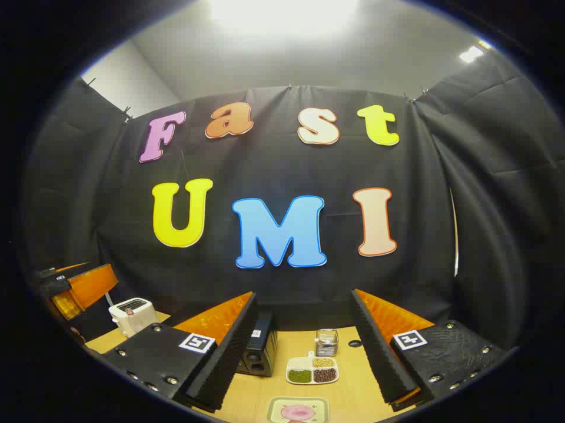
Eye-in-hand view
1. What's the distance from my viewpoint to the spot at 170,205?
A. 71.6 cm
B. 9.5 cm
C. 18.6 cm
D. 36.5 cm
A.
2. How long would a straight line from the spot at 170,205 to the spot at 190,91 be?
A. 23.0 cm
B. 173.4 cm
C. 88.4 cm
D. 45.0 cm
B.
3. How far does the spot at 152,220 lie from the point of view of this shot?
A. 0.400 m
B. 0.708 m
B.
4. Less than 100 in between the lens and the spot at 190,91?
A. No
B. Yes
B.
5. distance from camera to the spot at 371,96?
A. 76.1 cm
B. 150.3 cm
A.
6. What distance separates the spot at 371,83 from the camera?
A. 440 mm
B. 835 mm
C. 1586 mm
B.
